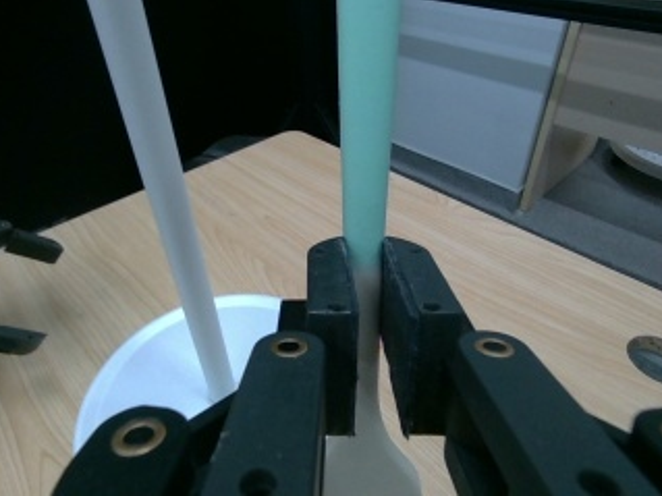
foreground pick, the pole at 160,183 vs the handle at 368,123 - The handle
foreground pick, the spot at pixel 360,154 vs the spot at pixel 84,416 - The spot at pixel 360,154
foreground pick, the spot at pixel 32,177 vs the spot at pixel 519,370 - The spot at pixel 519,370
